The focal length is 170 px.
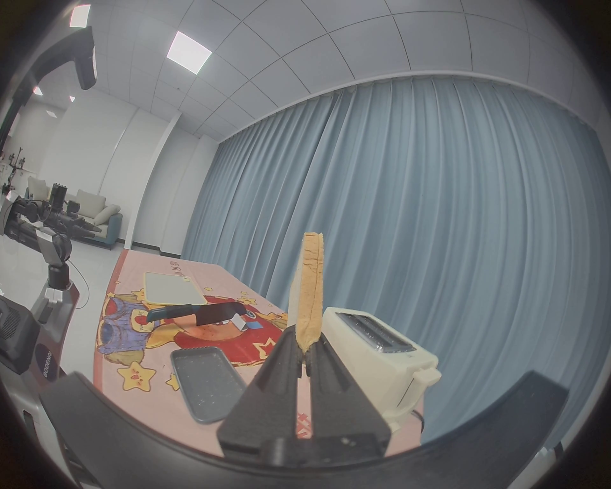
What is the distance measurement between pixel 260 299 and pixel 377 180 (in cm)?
101.0

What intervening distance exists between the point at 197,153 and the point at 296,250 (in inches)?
142.21

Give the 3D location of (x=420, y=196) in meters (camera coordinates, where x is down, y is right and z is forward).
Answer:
(-0.298, 0.721, 0.884)

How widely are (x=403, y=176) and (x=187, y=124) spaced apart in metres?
4.21

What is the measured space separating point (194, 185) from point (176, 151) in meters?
0.93

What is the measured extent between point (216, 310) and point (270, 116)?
9.323 feet

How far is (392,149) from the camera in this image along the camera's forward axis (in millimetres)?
1023

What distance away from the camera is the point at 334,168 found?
1.26 m

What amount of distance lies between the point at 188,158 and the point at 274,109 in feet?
7.88

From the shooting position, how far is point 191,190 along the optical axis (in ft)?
10.26

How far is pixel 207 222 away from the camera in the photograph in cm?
254.4

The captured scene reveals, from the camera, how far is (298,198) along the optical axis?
53.63 inches

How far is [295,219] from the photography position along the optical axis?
1.33 metres

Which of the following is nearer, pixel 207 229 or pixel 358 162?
pixel 358 162

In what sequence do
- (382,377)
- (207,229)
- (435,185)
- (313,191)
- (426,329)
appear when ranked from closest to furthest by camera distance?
1. (382,377)
2. (426,329)
3. (435,185)
4. (313,191)
5. (207,229)

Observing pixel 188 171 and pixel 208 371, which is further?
pixel 188 171

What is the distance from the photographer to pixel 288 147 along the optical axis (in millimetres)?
1672

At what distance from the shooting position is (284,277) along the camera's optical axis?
4.231 feet

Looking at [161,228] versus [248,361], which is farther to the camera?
[161,228]

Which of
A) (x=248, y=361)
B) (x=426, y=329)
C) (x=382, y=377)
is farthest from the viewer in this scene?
(x=426, y=329)

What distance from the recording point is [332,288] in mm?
1066

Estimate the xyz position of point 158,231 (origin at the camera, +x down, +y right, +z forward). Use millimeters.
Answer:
(-266, -3171, 2843)

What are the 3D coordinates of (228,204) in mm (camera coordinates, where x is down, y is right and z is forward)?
(-558, -1088, 2180)
